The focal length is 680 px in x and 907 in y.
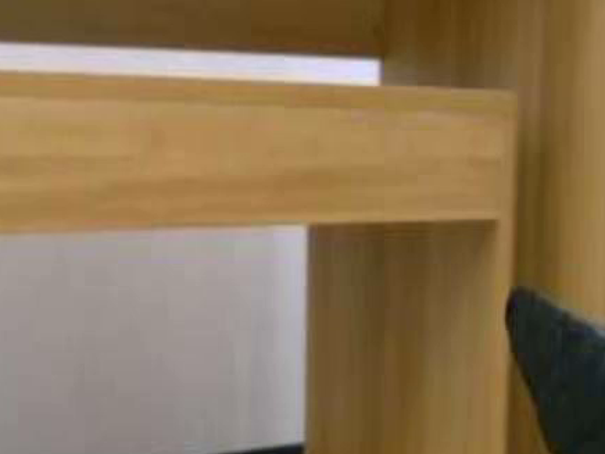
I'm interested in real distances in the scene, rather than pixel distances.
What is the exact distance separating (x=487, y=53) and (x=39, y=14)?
1.719 feet

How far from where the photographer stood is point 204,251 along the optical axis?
3.851 feet

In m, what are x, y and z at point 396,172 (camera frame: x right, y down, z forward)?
(0.077, -0.034, 0.616)

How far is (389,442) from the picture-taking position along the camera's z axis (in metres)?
0.820

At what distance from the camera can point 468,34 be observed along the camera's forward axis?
85.8 cm

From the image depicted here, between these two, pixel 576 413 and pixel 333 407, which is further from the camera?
pixel 333 407

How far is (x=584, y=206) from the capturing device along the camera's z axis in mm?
721

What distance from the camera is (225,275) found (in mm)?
1194

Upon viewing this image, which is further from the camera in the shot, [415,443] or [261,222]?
[415,443]

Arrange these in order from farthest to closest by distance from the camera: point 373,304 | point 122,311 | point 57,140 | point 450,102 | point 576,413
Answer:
point 122,311 > point 373,304 > point 450,102 > point 57,140 > point 576,413

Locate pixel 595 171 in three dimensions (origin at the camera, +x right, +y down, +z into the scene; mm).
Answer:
(280, -38, 723)

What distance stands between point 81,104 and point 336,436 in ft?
1.820

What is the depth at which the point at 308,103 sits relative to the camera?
57.4cm

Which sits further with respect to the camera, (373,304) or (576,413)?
(373,304)

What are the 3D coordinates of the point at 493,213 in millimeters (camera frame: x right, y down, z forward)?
(173, -8, 673)

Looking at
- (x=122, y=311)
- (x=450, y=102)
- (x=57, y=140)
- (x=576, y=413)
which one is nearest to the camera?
(x=576, y=413)

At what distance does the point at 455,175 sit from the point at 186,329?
0.641 metres

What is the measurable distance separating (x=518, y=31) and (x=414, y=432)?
34.6cm

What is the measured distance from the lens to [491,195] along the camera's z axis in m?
0.671

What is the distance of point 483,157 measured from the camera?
662 mm

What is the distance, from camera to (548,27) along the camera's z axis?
762mm

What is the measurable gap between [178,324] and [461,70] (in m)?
0.561

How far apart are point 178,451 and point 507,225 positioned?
0.696m
